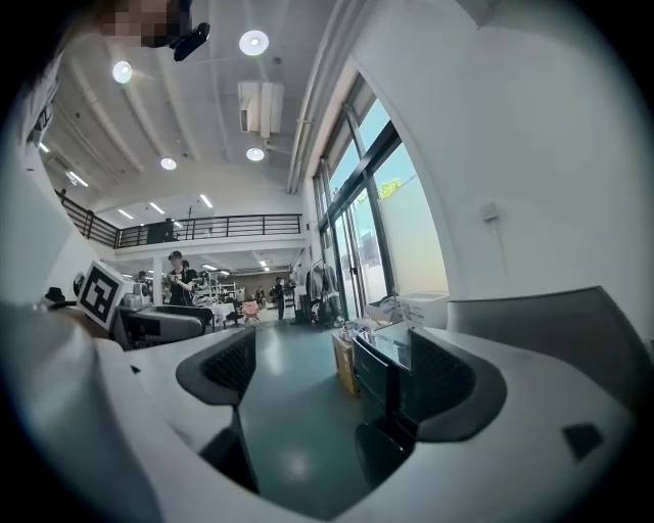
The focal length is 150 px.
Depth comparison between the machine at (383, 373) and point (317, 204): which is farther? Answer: point (317, 204)
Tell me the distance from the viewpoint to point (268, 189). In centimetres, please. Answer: about 497.9 cm
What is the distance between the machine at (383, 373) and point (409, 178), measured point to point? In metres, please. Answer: about 1.749 m
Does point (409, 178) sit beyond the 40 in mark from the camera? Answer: yes
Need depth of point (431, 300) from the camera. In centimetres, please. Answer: about 29.7 cm
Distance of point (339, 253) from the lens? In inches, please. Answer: about 136.8 in
